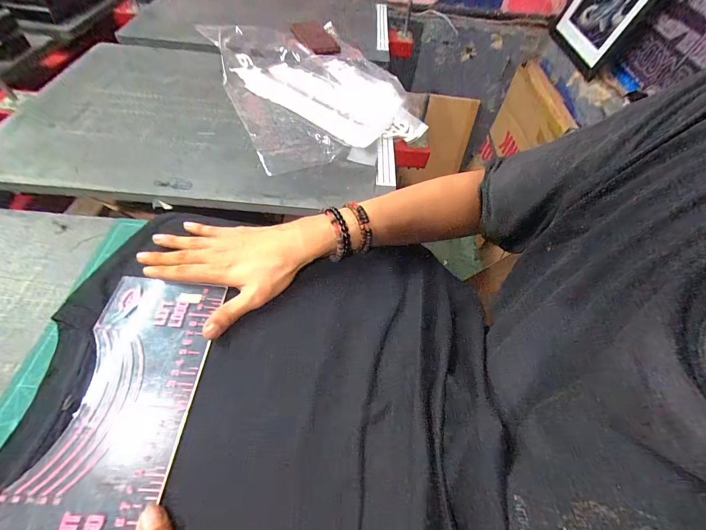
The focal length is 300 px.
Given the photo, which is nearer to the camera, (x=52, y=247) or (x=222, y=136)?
(x=52, y=247)

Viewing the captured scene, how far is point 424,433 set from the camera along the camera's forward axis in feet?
0.884

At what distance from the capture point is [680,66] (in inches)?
32.55

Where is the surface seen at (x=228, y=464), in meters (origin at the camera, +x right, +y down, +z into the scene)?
(-0.105, 0.170, 0.257)

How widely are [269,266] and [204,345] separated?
0.102 m

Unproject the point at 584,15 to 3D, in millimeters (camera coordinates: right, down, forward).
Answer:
(839, -905, 1096)

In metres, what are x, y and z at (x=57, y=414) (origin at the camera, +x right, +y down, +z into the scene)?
(-0.257, 0.130, 0.263)

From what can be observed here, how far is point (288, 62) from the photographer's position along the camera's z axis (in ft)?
2.174

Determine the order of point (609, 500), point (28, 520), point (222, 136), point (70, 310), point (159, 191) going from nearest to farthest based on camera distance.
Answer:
point (609, 500) < point (28, 520) < point (70, 310) < point (159, 191) < point (222, 136)

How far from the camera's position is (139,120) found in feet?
1.731

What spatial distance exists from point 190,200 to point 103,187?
12.1cm

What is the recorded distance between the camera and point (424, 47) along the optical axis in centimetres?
114.4

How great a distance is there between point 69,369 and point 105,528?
14.1cm

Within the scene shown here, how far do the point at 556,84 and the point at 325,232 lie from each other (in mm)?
1363

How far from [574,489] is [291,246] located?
29.2cm

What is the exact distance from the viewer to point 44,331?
30.7cm

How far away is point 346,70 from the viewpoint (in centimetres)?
68.0

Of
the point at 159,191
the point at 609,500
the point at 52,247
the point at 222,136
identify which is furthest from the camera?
the point at 222,136

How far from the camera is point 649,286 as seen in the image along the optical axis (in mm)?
172

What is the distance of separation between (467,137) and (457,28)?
0.503 m

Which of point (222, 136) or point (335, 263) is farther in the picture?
point (222, 136)

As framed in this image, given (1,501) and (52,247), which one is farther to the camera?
(52,247)

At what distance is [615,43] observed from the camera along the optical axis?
38.22 inches
